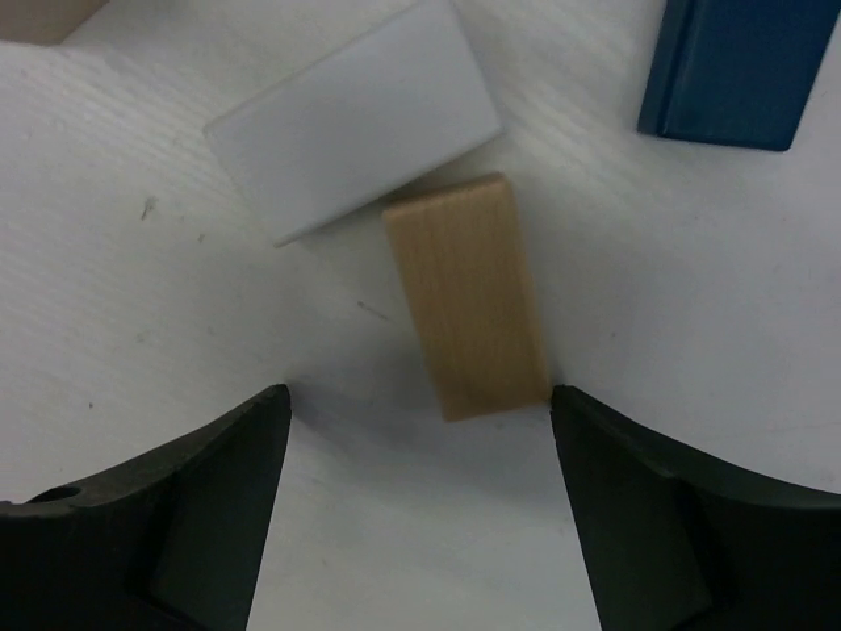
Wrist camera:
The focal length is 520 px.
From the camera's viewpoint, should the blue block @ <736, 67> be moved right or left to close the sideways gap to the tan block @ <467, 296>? left
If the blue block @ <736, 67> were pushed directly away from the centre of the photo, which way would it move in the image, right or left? right
